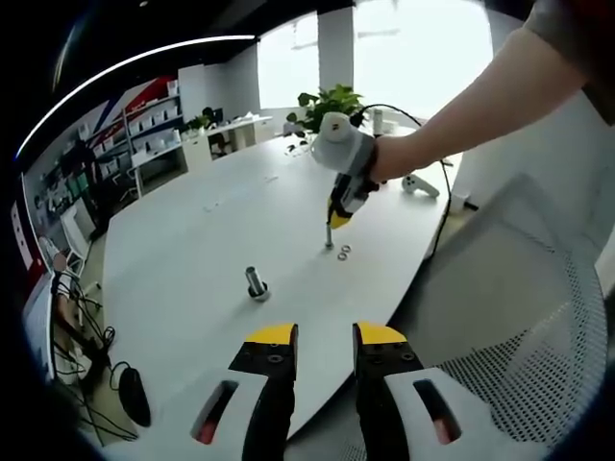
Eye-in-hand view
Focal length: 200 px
(1) Estimate depth: the point at (258, 280).
Solution: roughly 29.7 centimetres
(2) Who's closer to the camera, the point at (242, 258) or the point at (292, 217)?
Solution: the point at (242, 258)
(3) The point at (430, 269): how much farther than the point at (473, 117)?
Solution: roughly 19.4 centimetres
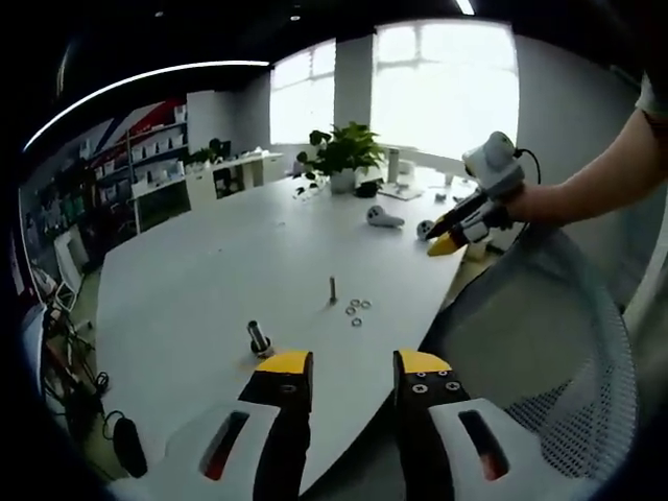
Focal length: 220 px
(4) Estimate depth: the point at (435, 109).
Solution: roughly 201.9 centimetres
(5) Who's closer to the camera, the point at (289, 140) or the point at (516, 319)?
Solution: the point at (516, 319)
(6) The point at (381, 74): how much farther than the point at (511, 340)?
Solution: roughly 190.5 centimetres
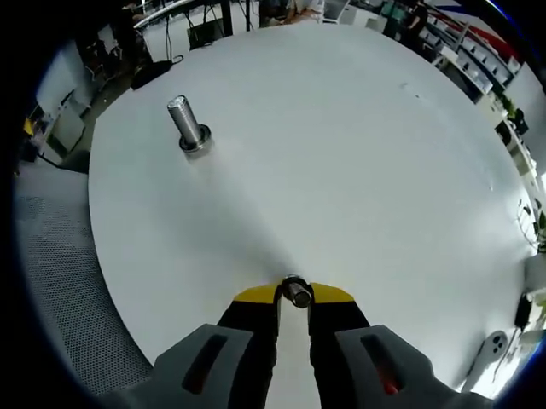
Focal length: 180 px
(7) Estimate depth: the point at (166, 321).
Solution: roughly 11.1 centimetres
(8) Who's closer to the camera, the point at (358, 175) or the point at (228, 60)?
Solution: the point at (358, 175)
